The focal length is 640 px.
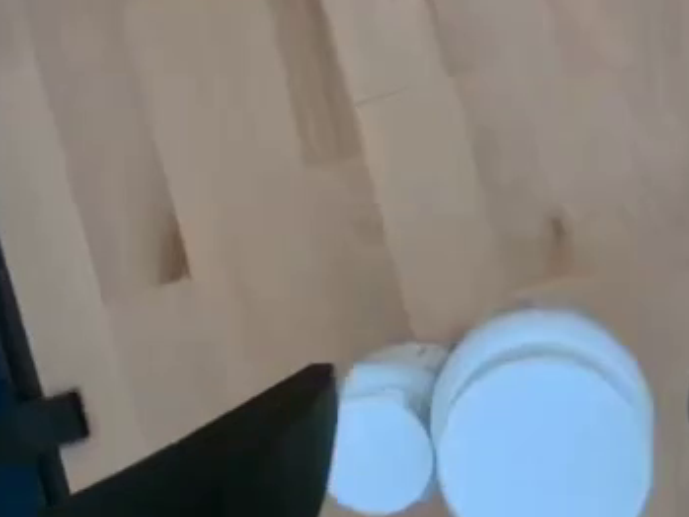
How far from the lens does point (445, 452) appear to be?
0.506 feet

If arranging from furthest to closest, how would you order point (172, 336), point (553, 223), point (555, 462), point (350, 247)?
point (172, 336) → point (350, 247) → point (553, 223) → point (555, 462)

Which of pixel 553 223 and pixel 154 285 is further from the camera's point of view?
pixel 154 285

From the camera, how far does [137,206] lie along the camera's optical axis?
0.321m

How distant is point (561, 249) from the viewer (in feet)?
0.873

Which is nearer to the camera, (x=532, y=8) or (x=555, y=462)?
(x=555, y=462)

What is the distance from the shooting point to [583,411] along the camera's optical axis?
14.4 cm

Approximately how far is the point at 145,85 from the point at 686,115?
0.243m

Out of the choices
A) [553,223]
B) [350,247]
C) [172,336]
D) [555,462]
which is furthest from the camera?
[172,336]

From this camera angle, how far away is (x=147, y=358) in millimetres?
322

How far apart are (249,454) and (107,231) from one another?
0.272 meters

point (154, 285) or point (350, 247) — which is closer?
point (350, 247)

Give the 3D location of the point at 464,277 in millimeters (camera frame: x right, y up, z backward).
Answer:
(54, -8, -278)

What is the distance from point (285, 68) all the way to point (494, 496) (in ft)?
0.706

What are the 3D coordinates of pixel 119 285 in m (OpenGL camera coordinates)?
(-0.104, -0.013, -0.324)

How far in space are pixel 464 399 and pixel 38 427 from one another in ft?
0.809

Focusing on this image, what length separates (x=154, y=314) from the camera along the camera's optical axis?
1.049 ft

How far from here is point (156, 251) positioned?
319 mm

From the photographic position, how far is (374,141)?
0.288 metres

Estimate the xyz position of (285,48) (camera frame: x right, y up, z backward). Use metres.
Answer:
(-0.025, 0.094, -0.298)

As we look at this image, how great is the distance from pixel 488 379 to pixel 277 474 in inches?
3.26

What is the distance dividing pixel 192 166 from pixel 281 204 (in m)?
0.046

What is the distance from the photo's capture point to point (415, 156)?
28.3 cm
